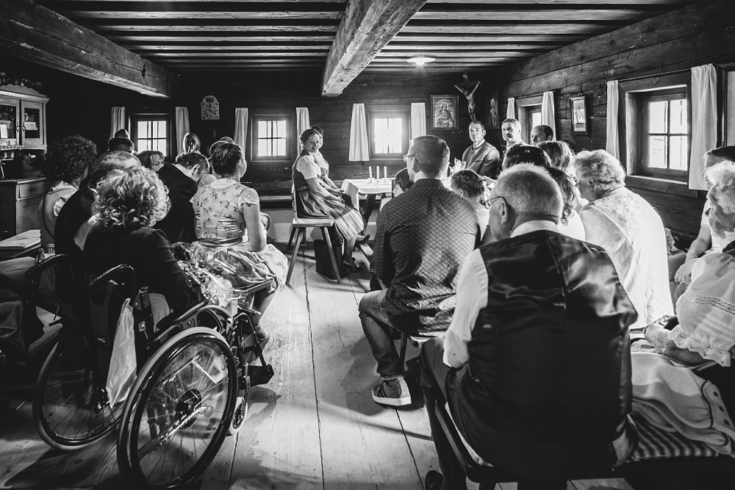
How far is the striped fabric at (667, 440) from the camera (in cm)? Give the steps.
Endpoints: (635, 450), (719, 455)
Real size ≈ 25.4 cm
Size in pixels = √((719 − 635)² + (455 − 450)²) = 84 px
Focal length ≈ 550 px
Distance from the camera = focal length × real size ÷ size in pixels = 550 × 25.4 ÷ 84 = 166.3 cm
